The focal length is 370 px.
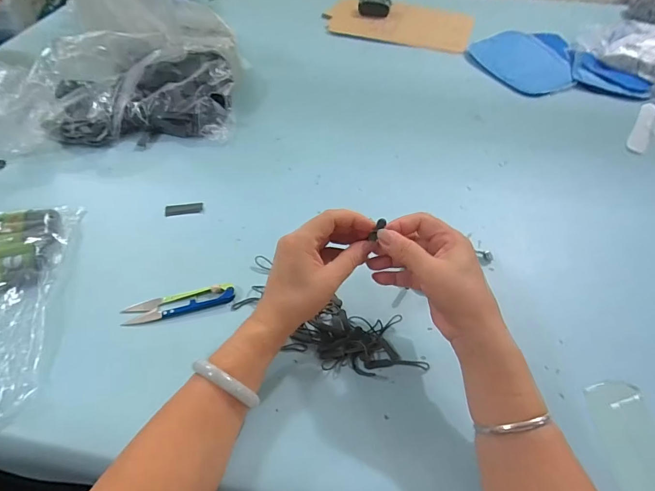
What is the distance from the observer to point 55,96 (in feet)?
1.743

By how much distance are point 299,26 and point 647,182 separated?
745mm

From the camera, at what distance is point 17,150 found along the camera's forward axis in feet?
1.786

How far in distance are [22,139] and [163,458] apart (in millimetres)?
554

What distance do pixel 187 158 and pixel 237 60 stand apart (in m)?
0.267

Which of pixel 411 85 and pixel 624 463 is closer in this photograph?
pixel 624 463

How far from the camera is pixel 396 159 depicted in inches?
23.05

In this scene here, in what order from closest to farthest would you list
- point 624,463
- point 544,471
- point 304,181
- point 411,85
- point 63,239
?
point 544,471 < point 624,463 < point 63,239 < point 304,181 < point 411,85

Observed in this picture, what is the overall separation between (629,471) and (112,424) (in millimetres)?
461

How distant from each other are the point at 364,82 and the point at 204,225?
44.6 cm

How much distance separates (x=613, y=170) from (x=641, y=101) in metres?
0.203

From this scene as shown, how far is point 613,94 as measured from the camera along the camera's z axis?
2.250 feet

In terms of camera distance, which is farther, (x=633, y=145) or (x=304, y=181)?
(x=633, y=145)

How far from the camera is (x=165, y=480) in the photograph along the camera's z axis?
0.256 m

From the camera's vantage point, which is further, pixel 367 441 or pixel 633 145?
pixel 633 145

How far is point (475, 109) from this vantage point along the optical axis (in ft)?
2.196

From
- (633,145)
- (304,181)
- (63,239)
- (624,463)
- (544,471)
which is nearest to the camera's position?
(544,471)

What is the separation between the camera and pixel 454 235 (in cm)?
33.9

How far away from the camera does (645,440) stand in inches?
13.41

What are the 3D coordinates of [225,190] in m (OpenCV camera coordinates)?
(-0.145, -0.078, 0.521)

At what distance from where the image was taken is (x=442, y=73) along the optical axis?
0.739 m

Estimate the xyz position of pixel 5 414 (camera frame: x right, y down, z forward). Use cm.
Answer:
(-29.1, 15.3, 32.4)

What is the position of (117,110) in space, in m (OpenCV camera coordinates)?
(-0.327, -0.210, 0.566)
